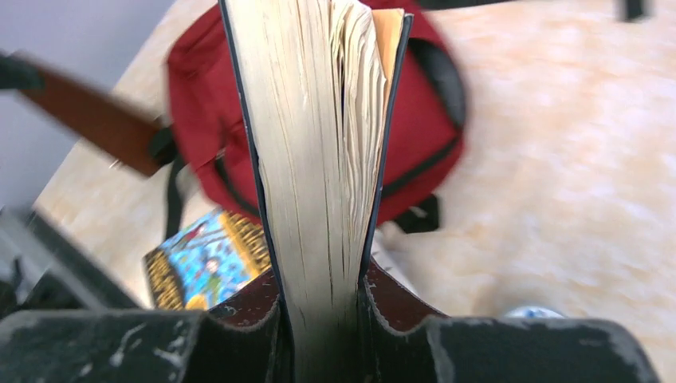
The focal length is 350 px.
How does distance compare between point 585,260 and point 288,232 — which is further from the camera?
point 585,260

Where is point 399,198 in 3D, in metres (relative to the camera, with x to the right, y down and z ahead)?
(0.059, 0.004, 0.330)

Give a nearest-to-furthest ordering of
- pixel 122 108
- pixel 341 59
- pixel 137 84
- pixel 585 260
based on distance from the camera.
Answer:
pixel 341 59
pixel 585 260
pixel 122 108
pixel 137 84

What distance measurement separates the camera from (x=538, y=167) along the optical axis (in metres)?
0.356

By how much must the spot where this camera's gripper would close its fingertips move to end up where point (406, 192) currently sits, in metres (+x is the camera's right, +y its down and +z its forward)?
(0.068, -0.022, 0.177)

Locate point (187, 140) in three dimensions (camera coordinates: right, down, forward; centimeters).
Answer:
(-20.4, -7.3, 46.6)

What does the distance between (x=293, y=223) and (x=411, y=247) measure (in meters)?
0.312

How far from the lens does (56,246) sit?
1.808 feet

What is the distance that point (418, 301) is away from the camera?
0.253 ft

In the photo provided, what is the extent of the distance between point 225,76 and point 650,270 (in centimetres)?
51.4

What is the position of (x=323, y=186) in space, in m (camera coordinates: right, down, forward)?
(-0.003, -0.002, 0.076)

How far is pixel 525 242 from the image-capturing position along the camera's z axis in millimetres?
338

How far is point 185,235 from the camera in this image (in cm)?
45.2

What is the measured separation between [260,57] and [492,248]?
33.8cm

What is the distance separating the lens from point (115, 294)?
485 millimetres

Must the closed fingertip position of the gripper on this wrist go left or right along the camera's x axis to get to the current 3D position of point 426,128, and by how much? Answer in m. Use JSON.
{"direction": "right", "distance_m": 0.088}

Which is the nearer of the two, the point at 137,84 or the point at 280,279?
the point at 280,279

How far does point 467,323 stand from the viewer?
33mm

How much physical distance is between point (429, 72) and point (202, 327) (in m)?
0.382

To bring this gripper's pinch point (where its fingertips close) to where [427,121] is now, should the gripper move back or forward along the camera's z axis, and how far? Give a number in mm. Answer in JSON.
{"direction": "forward", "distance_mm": 181}

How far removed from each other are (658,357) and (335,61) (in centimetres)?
37.1

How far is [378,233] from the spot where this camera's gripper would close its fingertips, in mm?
242

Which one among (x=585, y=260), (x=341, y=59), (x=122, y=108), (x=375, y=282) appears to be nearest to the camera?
(x=341, y=59)

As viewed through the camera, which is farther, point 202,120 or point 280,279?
point 202,120

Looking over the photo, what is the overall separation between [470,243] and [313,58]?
32.8 centimetres

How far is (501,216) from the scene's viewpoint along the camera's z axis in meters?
0.353

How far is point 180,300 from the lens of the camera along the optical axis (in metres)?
0.419
